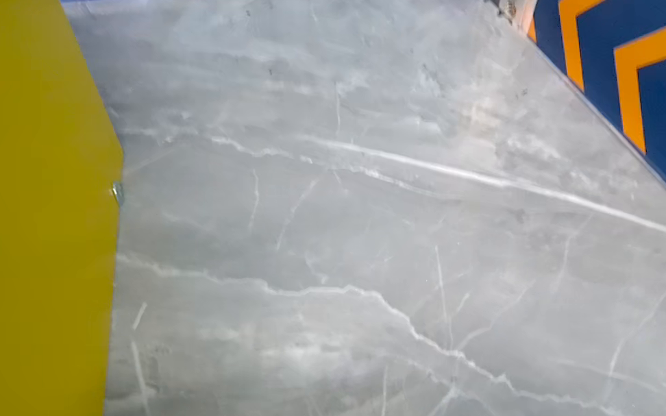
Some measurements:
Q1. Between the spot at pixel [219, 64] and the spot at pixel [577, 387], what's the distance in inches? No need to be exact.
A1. approximately 11 inches

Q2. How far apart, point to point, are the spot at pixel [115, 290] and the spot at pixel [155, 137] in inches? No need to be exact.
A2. approximately 4 inches

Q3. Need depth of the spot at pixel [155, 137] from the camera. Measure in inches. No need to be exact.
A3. approximately 11 inches

